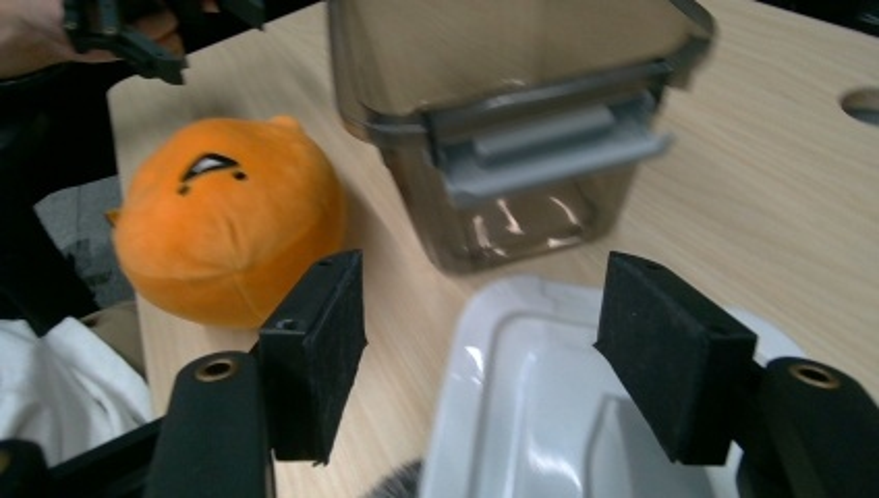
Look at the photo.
- What depth would a depth sensor at the camera report for the grey plastic handle?
- 18.9 cm
- What's the biggest dimension of the grey plastic handle?
- 8.8 cm
- Estimate the distance from the camera to the orange plush toy.
- 21.2 cm
